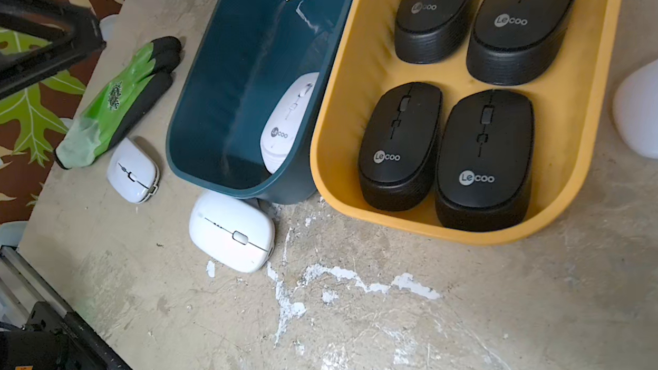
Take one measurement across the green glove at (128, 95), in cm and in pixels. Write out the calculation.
Real span ~ 24.9 cm
Edges: (62, 167), (179, 42)
Apparent span = sqrt((179 - 62)**2 + (167 - 42)**2) = 171 px
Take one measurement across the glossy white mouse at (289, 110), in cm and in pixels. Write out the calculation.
Real span ~ 9.0 cm
Edges: (265, 165), (306, 74)
Apparent span = sqrt((306 - 265)**2 + (165 - 74)**2) = 100 px
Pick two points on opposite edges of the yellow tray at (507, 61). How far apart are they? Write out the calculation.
Real span ~ 16.6 cm
Edges: (344, 31), (605, 79)
Apparent span = sqrt((605 - 344)**2 + (79 - 31)**2) = 265 px
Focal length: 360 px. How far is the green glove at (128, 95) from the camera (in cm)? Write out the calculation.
Depth = focal length * real span / apparent span = 360 * 24.9 / 171 = 52.4 cm
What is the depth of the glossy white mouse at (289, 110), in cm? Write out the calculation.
Depth = focal length * real span / apparent span = 360 * 9.0 / 100 = 32.4 cm
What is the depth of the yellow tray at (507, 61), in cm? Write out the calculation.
Depth = focal length * real span / apparent span = 360 * 16.6 / 265 = 22.6 cm
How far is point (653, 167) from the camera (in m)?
0.209
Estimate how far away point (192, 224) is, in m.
0.350
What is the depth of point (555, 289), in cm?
21.6
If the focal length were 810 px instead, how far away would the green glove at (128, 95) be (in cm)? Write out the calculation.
Depth = focal length * real span / apparent span = 810 * 24.9 / 171 = 117.9 cm
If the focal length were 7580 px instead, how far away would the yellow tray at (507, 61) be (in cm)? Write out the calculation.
Depth = focal length * real span / apparent span = 7580 * 16.6 / 265 = 474.8 cm
